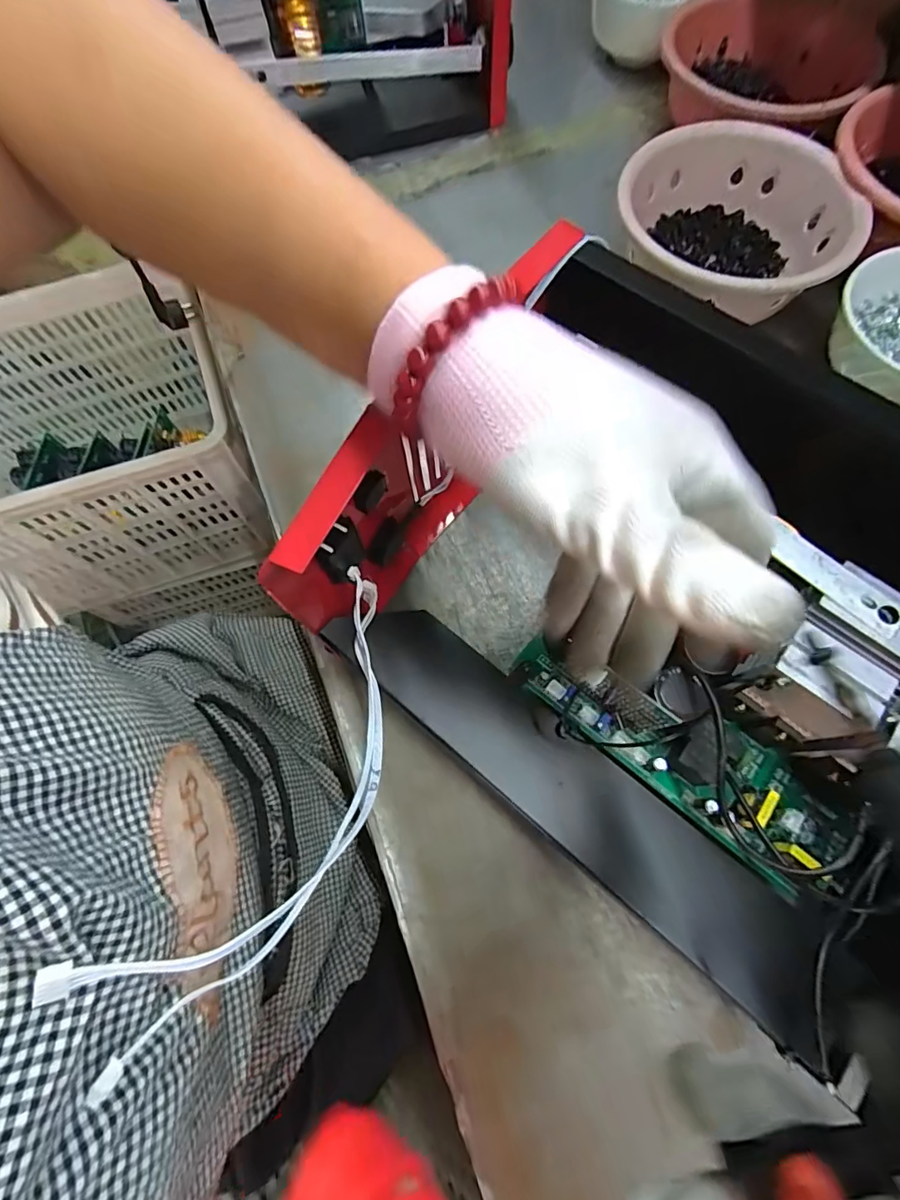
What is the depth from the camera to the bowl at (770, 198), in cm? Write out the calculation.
Edge pixels: (619, 218), (872, 218)
Real size across the line of sight ≈ 20.8 cm
Apparent size = 872 - 619 = 253 px
Focal length ≈ 490 px
Depth = focal length * real size / apparent size = 490 * 20.8 / 253 = 40.3 cm
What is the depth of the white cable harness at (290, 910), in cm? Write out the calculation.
Edge pixels: (370, 579), (38, 1008)
Real size across the line of sight ≈ 24.3 cm
Apparent size = sqrt((370 - 38)^2 + (1008 - 579)^2) = 542 px
Depth = focal length * real size / apparent size = 490 * 24.3 / 542 = 22.0 cm
